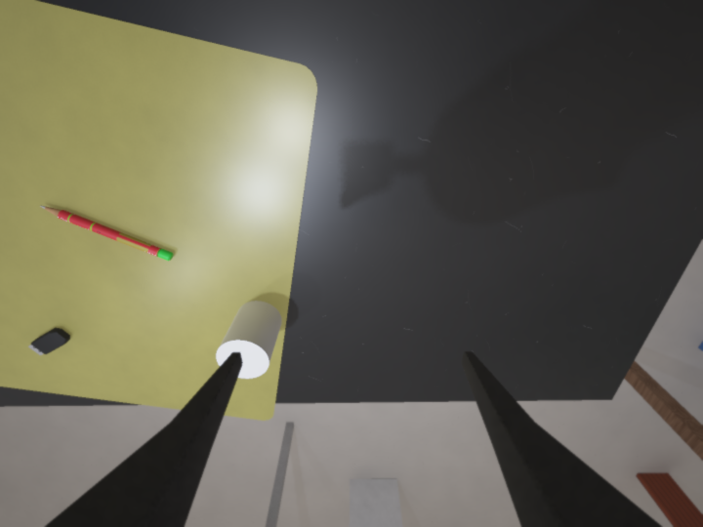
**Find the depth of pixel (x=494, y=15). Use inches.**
Around 8 inches

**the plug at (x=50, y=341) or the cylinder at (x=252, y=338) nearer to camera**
The cylinder

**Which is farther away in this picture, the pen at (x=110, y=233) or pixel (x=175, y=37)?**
The pen at (x=110, y=233)

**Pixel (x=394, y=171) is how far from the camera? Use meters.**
Around 0.24 meters

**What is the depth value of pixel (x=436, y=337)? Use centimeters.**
Around 32 centimeters

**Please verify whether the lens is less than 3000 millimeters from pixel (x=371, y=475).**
Yes

